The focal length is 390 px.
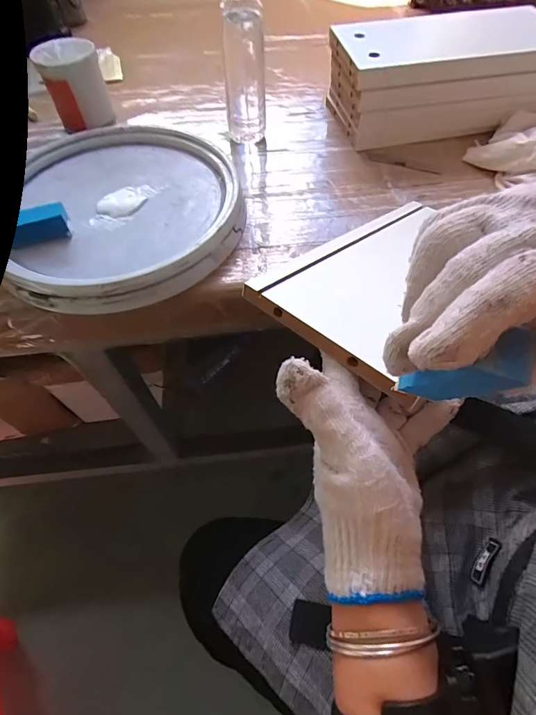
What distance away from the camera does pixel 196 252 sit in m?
0.397

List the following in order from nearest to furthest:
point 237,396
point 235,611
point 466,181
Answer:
point 235,611 < point 466,181 < point 237,396

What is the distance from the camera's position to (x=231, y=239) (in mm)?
436

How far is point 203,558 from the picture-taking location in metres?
0.456

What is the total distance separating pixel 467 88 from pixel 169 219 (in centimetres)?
43.3

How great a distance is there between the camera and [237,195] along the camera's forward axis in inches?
17.36

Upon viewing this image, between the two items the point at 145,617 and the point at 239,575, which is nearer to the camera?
the point at 239,575

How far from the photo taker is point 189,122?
24.47 inches

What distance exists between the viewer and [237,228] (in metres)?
0.442

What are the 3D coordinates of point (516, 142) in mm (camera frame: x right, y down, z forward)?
(311, -269, 485)

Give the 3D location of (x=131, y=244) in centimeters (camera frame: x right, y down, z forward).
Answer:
(-14.9, -12.4, 42.3)

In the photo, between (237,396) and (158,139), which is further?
(237,396)

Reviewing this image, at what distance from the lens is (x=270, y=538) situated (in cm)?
42.6

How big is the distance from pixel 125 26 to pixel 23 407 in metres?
0.997

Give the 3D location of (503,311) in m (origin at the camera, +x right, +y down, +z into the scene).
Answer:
(0.084, -0.016, 0.138)

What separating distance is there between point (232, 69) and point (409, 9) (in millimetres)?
693

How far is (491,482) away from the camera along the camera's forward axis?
342mm

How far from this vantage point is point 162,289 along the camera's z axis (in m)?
0.400

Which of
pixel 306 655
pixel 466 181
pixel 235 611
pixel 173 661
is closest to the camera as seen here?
pixel 306 655

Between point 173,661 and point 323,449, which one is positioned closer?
point 323,449

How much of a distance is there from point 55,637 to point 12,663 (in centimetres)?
8.3

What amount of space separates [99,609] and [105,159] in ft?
3.100

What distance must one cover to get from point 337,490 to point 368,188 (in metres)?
0.430
